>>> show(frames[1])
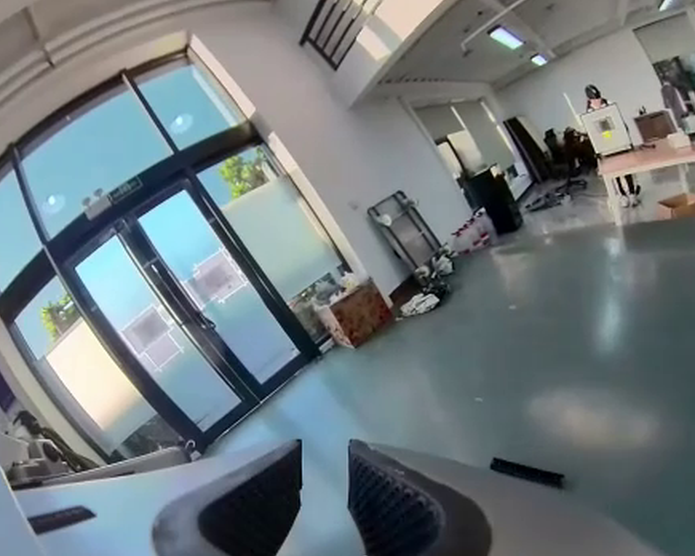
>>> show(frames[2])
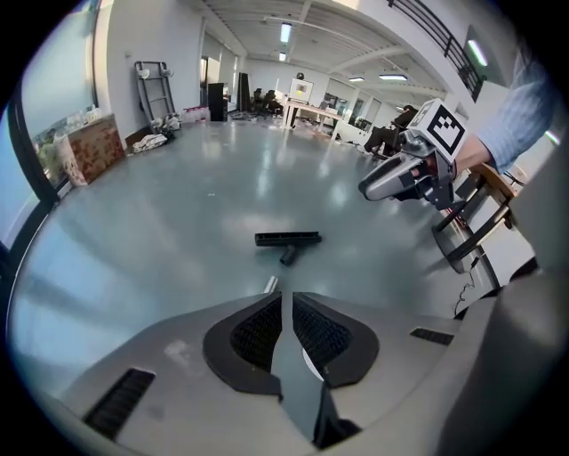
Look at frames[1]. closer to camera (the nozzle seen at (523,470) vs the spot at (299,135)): the nozzle seen at (523,470)
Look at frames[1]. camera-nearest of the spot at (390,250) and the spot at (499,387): the spot at (499,387)
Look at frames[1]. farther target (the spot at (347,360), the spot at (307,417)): the spot at (347,360)
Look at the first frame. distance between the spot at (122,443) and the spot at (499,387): 3.36 metres
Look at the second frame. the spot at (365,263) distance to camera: 0.54 metres
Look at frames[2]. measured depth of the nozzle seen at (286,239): 0.48 metres
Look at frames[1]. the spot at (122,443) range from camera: 1.51 metres
